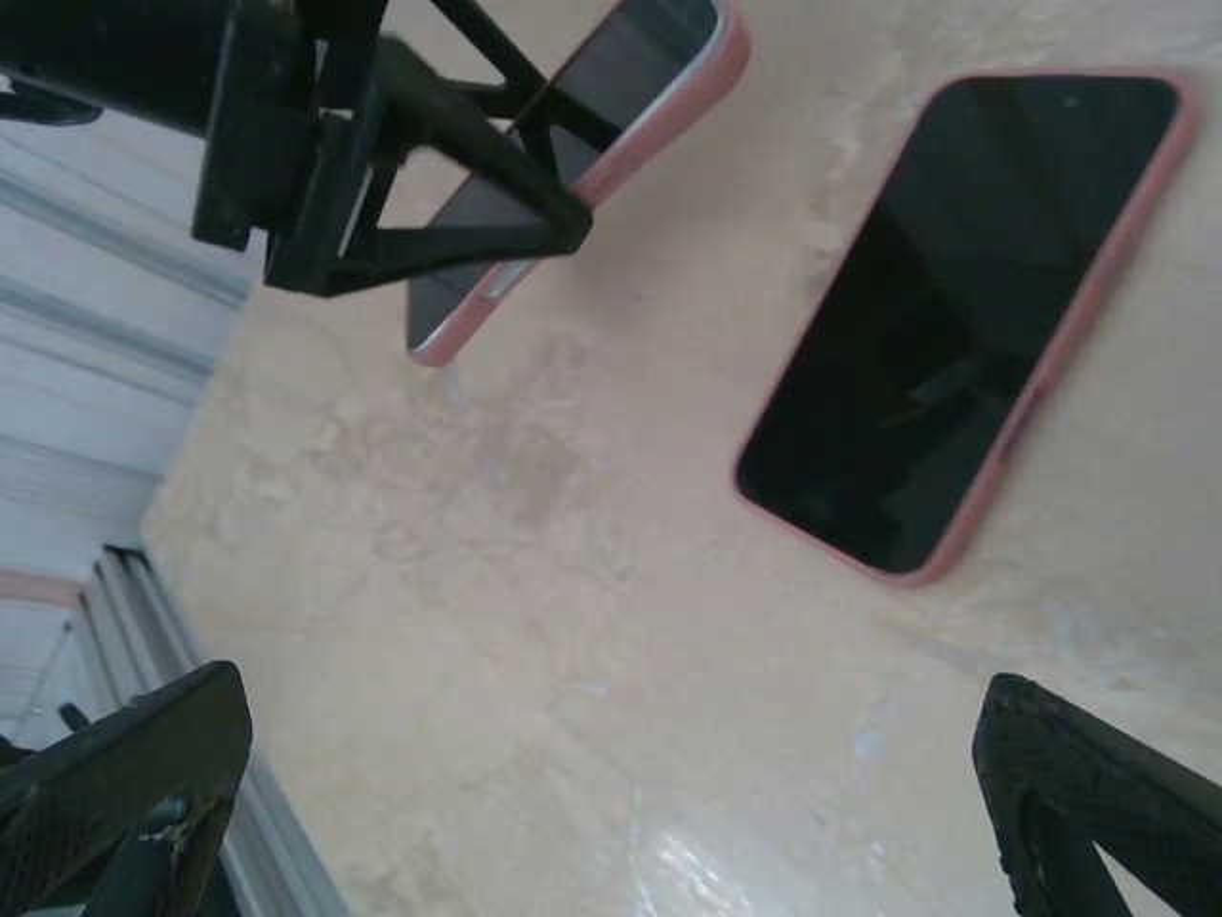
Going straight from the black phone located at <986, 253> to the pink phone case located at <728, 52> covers 3.5 in.
